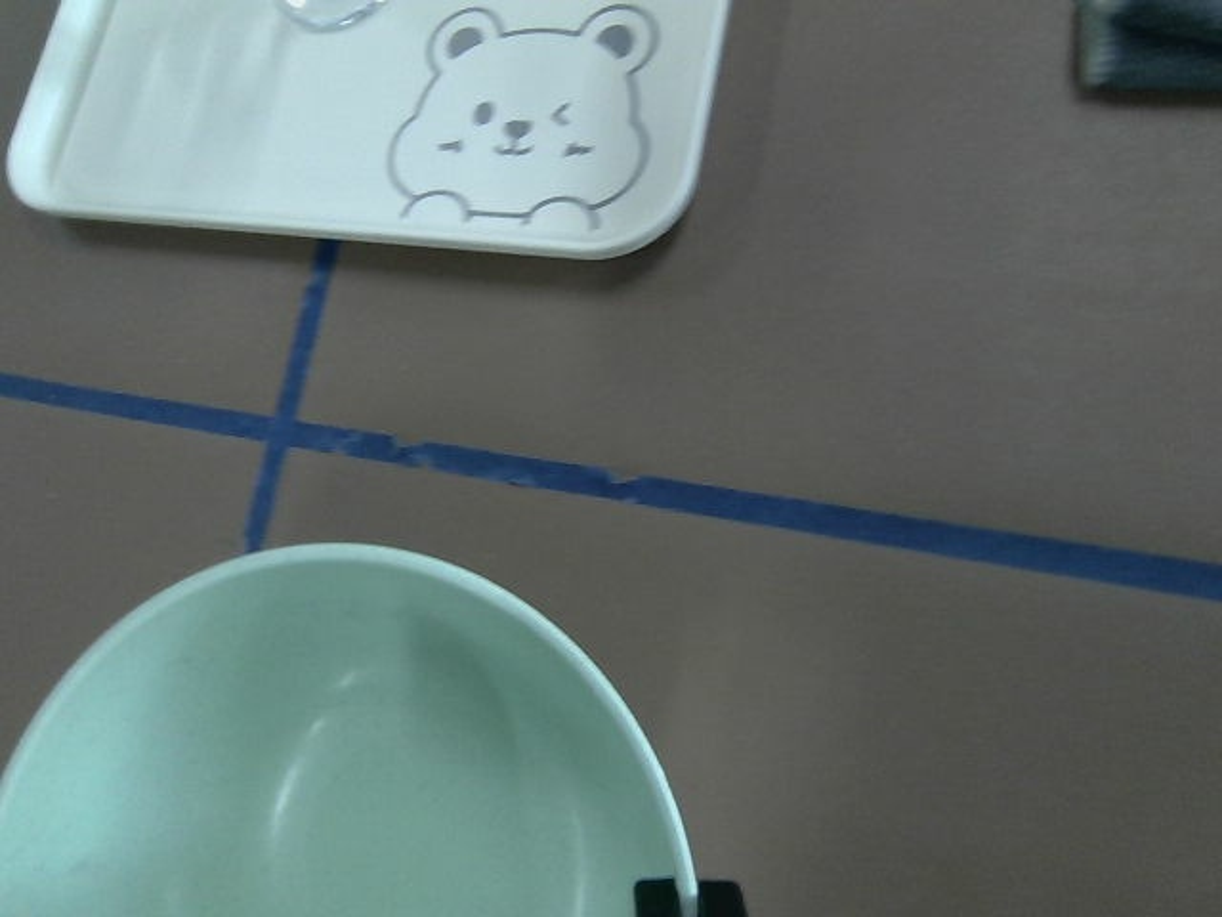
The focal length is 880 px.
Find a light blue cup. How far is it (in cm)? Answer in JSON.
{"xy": [325, 730], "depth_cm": 20.6}
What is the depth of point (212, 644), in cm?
19.0
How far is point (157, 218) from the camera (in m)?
0.356
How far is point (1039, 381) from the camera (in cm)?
25.7
